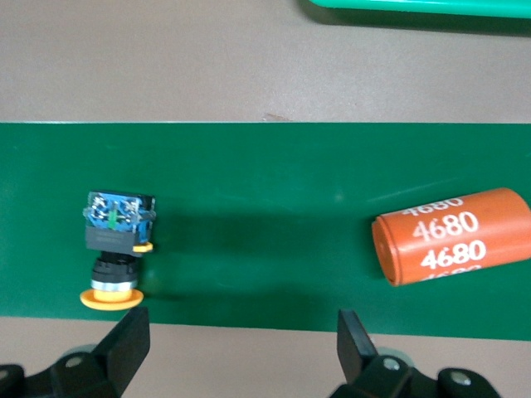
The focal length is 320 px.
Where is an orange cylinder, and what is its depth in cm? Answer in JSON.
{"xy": [470, 232], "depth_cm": 19.1}
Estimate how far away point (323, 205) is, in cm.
21.9
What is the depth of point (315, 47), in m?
0.27
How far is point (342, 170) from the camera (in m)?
0.21
